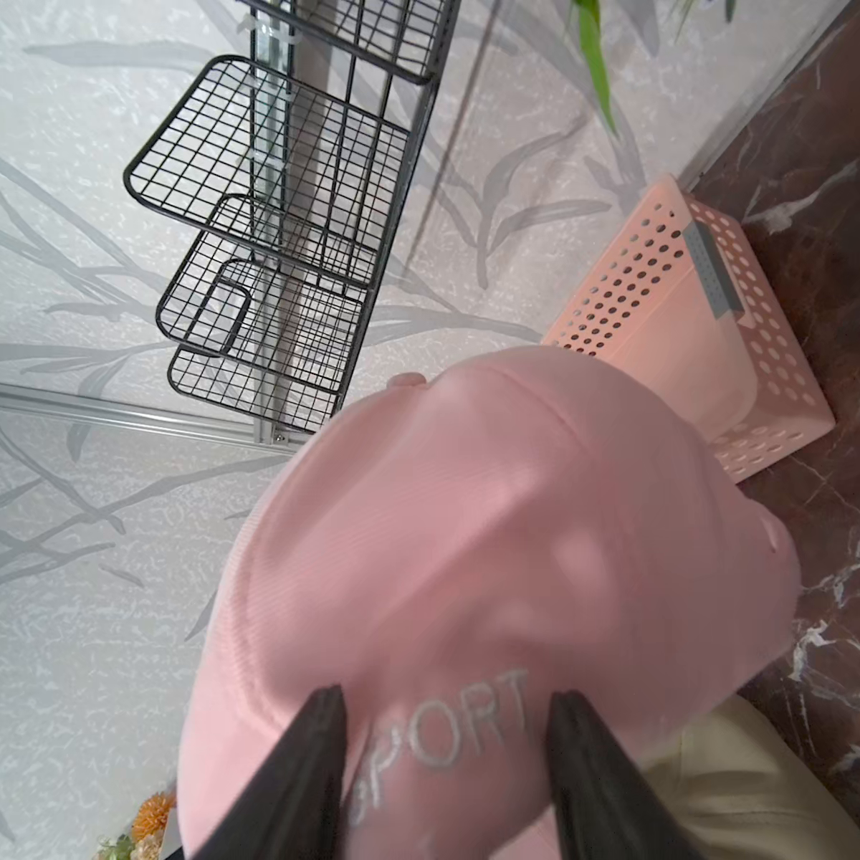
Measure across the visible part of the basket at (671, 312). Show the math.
Real span: about 22.3 cm
Edge pixels: (603, 255), (834, 422)
Span in the image = sqrt((834 - 603)^2 + (422 - 255)^2) = 285 px
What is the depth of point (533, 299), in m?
0.633
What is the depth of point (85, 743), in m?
0.668
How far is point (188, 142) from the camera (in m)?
0.471
